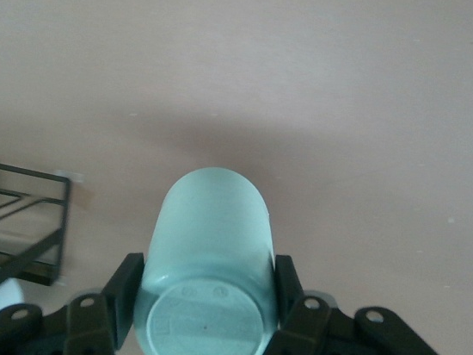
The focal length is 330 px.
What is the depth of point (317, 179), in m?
0.366
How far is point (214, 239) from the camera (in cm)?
14.1
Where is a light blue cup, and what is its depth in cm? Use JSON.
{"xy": [205, 301], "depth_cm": 12.5}
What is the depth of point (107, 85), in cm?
36.0
